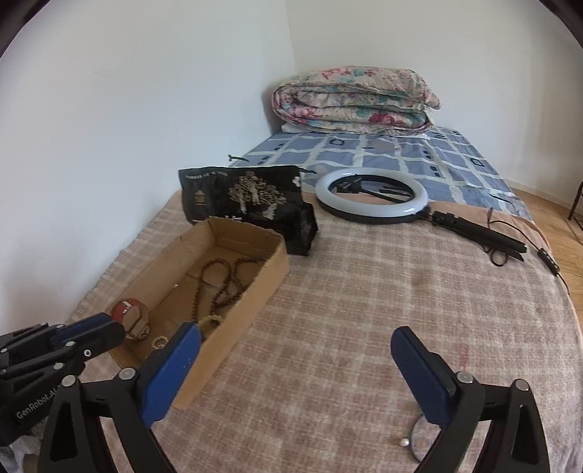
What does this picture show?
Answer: A gripper with two dark jaws is held over a fabric-covered bed with an open box, a black bag and a ring-shaped light on it.
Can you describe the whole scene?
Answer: A black gripper reaches in from the bottom of the view over a bed spread with patterned fabric. An open brown box holding beads and bangles sits on the left, with a black printed bag and a white ring-shaped light behind it. Folded floral bedding lies at the far end, near plain white walls.
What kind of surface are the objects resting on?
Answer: They are resting on what looks like a bed covered with patterned fabric.
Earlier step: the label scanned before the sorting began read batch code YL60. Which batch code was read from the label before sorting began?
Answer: Batch code YL60
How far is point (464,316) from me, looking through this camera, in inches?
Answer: 9.7 inches
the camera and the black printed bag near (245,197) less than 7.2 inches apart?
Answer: no
